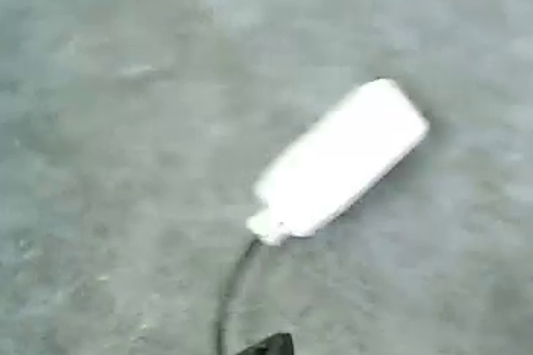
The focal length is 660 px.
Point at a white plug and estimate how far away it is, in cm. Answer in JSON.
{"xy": [359, 140], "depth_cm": 20.1}
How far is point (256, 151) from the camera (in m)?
0.210
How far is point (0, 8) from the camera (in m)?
0.203
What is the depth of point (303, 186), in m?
0.201
